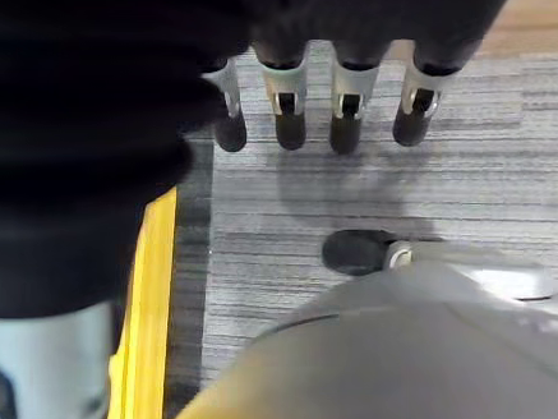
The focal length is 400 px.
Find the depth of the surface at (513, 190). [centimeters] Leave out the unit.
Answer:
52.7
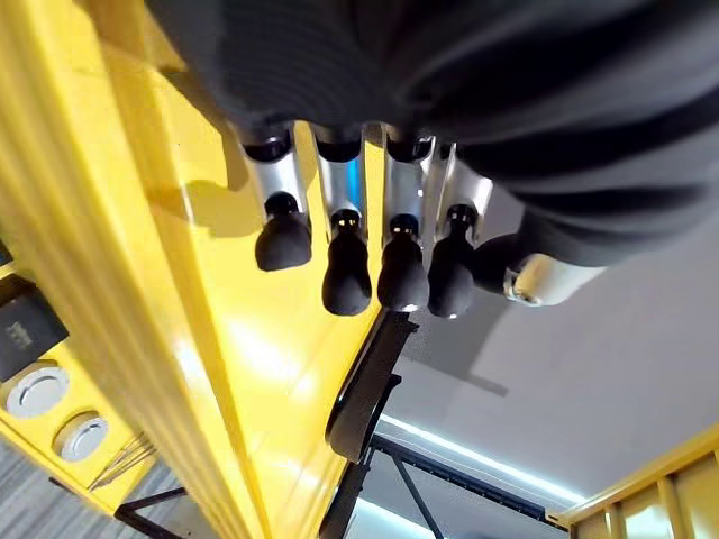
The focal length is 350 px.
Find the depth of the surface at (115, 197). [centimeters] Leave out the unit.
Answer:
9.1
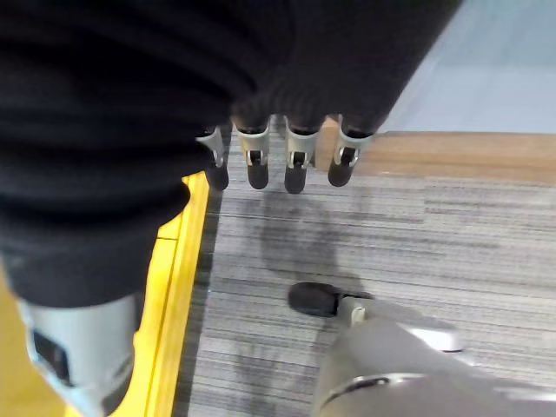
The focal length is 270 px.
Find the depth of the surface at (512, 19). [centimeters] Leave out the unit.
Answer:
21.8
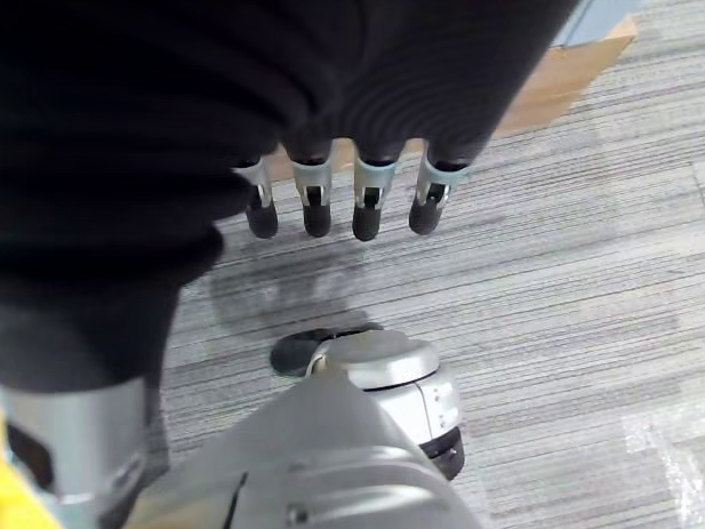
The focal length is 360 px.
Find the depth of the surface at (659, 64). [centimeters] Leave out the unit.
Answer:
59.7
